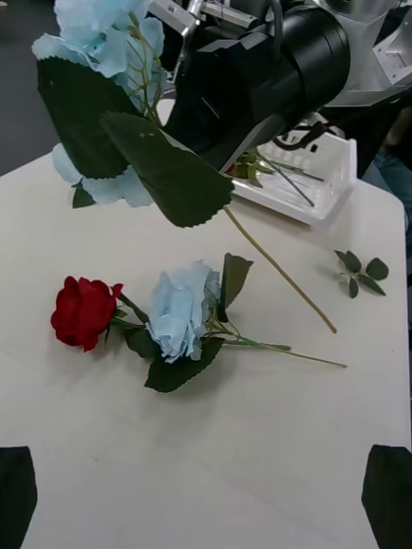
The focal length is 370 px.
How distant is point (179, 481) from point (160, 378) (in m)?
0.10

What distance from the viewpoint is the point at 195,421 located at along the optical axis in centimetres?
41.4

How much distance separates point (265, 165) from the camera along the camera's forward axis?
88.0cm

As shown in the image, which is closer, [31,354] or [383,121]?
[31,354]

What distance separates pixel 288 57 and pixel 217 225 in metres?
0.41

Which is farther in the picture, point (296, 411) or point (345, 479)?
point (296, 411)

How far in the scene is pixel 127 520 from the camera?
33.2cm

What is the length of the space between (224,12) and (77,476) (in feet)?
10.01

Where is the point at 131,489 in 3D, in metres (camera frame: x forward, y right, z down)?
(0.350, -0.071, 0.204)

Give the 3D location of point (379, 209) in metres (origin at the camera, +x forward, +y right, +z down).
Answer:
(0.912, 0.424, -0.160)

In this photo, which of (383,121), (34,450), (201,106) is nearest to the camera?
(201,106)

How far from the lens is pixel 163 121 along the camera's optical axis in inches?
37.22

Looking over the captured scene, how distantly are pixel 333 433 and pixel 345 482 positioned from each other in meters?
0.05

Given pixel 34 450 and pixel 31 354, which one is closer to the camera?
pixel 34 450

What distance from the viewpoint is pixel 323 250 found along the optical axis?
72.1cm

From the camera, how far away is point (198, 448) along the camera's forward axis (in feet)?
1.29

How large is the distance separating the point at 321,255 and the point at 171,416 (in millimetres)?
439

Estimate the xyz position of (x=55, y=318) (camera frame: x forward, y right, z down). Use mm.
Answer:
(428, -174, 51)

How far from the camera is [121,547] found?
0.32 m

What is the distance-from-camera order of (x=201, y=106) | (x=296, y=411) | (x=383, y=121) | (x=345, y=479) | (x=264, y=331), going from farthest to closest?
(x=383, y=121), (x=264, y=331), (x=296, y=411), (x=345, y=479), (x=201, y=106)

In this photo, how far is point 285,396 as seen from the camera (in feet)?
1.53

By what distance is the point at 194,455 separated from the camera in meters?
0.39

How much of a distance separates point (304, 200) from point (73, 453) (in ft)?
2.18
